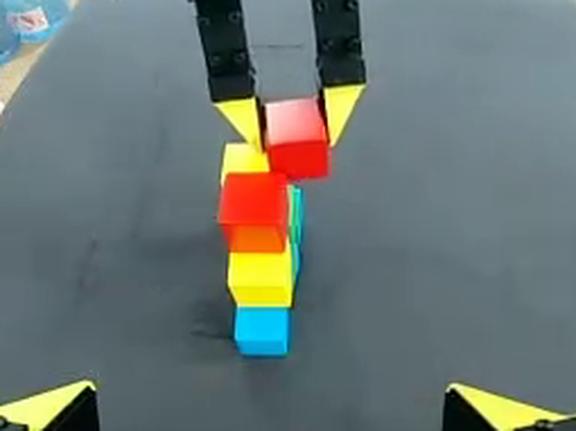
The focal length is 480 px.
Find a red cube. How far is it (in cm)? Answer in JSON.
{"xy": [299, 150], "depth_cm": 23.4}
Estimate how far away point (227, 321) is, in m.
0.32
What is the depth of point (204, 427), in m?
0.28
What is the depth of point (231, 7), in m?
0.20
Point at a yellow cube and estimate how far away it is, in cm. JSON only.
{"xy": [258, 276], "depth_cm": 23.8}
